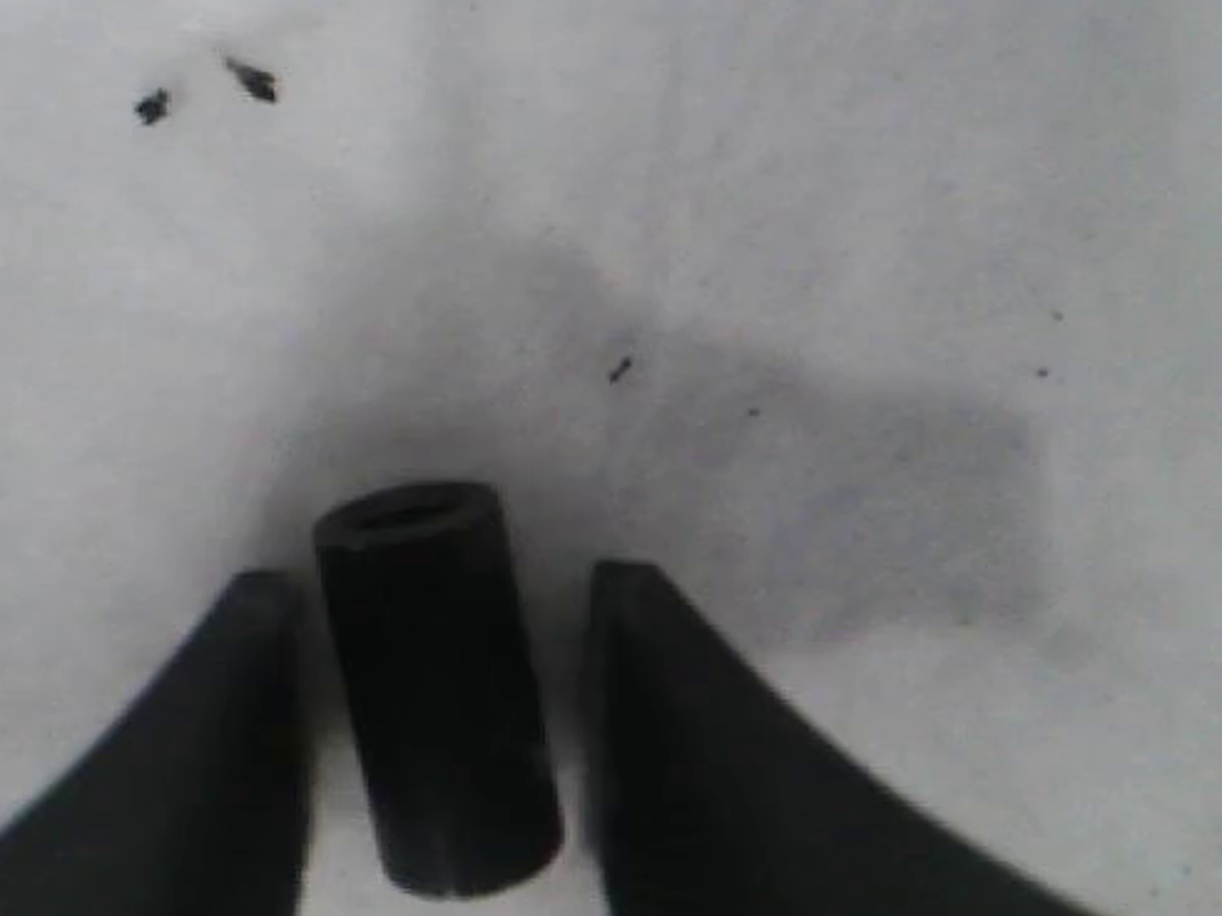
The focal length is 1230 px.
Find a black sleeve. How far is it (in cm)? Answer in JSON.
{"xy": [436, 725], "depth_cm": 10.6}
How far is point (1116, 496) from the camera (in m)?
0.126
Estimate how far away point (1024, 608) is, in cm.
12.7
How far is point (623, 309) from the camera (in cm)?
12.3
